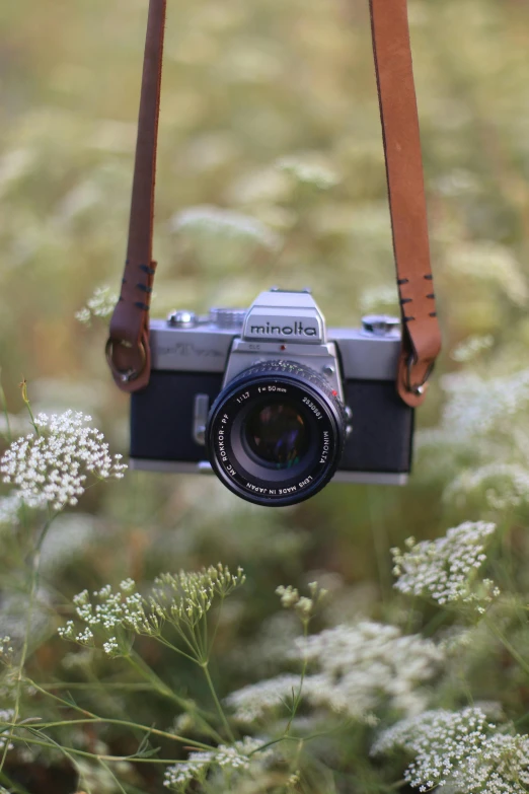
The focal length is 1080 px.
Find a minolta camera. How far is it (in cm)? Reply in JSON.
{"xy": [273, 401], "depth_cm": 51.1}
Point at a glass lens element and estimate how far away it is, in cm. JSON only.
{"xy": [277, 434], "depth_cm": 52.1}
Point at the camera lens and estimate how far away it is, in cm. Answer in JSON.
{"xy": [276, 433], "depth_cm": 52.1}
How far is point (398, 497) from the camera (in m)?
0.699
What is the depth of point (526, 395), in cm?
56.9
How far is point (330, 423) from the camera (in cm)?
49.1
